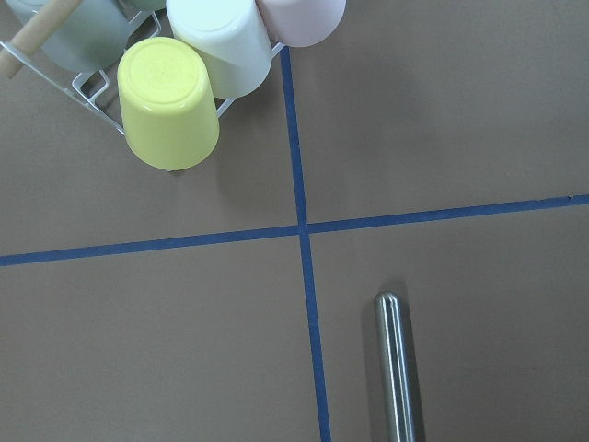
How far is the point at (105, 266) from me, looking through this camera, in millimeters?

425 mm from the camera.

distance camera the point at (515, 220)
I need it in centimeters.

Roughly 42.1 cm.

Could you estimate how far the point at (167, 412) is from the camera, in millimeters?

It's roughly 414 mm from the lens.

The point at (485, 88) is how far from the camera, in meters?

0.430 m from the camera.

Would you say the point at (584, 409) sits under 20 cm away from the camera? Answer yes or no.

no

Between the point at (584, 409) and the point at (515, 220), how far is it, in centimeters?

Just about 19.2 cm.

